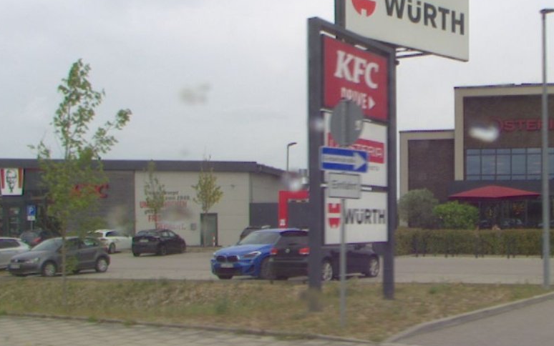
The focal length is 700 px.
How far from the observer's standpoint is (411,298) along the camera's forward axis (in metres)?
12.8

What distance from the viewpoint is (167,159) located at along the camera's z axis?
51.7 m

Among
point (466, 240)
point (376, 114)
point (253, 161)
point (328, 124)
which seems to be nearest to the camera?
point (328, 124)

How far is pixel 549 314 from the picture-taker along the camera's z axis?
10329mm

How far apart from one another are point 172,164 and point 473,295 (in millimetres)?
39887

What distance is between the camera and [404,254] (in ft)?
103

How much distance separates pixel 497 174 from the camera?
42949 millimetres

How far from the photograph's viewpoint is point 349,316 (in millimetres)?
9819

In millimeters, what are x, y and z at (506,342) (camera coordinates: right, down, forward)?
(2653, 1878, 7757)

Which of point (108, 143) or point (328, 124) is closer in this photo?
point (328, 124)

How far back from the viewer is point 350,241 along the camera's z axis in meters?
11.5

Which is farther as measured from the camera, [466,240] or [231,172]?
[231,172]

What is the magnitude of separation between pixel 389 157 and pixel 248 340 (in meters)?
5.15

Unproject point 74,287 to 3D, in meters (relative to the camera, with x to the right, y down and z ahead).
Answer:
(-6.38, 3.54, 23.15)

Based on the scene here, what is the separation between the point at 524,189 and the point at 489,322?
30.5m

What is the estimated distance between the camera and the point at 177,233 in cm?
5162

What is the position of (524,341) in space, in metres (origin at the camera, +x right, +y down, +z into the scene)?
(2.93, 1.90, 7.91)

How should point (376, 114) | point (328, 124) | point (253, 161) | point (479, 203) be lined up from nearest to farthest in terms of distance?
1. point (328, 124)
2. point (376, 114)
3. point (479, 203)
4. point (253, 161)

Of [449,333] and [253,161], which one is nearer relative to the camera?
[449,333]

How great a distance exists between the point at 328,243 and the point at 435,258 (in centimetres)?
1952

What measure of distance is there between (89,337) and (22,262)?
18.2 m

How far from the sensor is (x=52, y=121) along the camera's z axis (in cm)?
1888

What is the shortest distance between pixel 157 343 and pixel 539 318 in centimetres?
555
